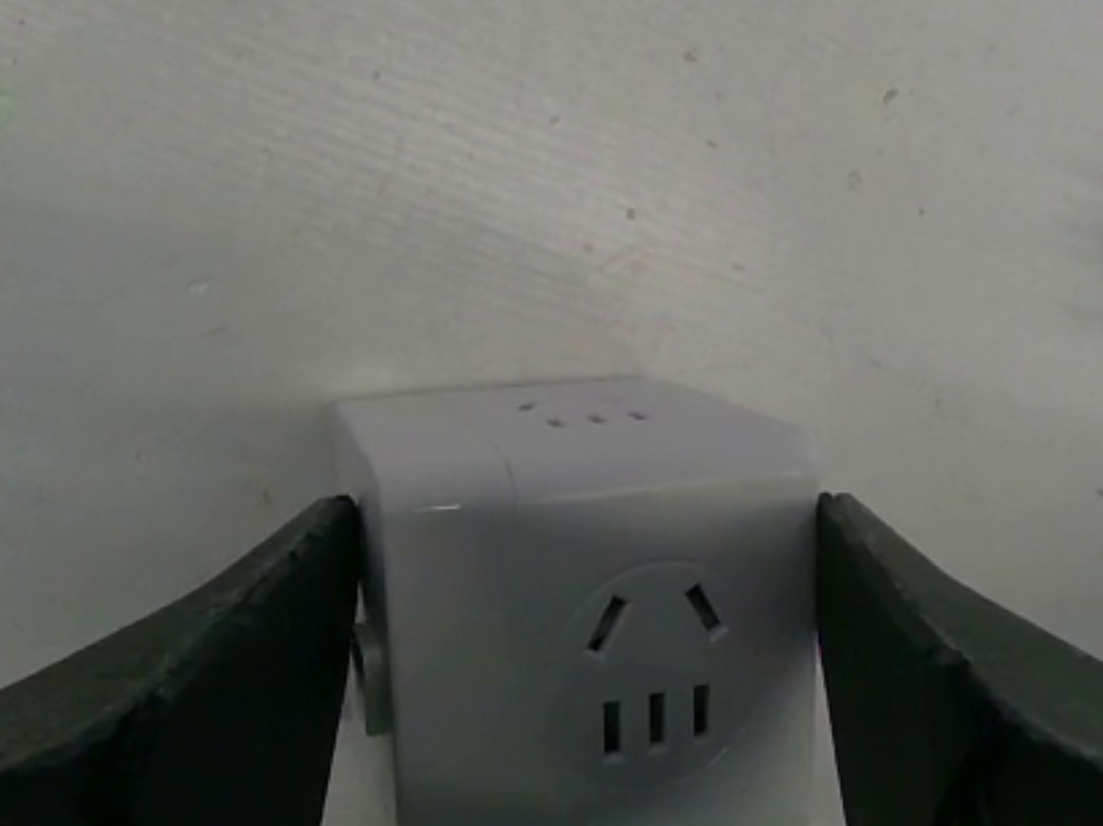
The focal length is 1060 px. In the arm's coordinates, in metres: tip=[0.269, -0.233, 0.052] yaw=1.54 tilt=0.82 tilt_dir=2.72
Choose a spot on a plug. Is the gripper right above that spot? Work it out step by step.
Plug: at (589, 624)
Where the gripper would land: (593, 521)
Error right in the image ≈ -0.008 m
Error up in the image ≈ -0.007 m
Image right, in the arm's axes = (cos(yaw), sin(yaw)) = (cos(1.54), sin(1.54)) = (0.031, 1.000)
Image up, in the arm's axes = (-sin(yaw), cos(yaw)) = (-1.000, 0.031)
Move = error right * image right + error up * image up = -0.008 * (0.031, 1.000) + (-0.007) * (-1.000, 0.031) = (0.007, -0.008) m
Target = tip + move = (0.269, -0.233) + (0.007, -0.008) = (0.276, -0.241) m
Length of the move = sqrt(0.007^2 + (-0.008)^2) = 0.011 m
Lined up (within 0.02 m)? 0.011 < 0.02, so yes
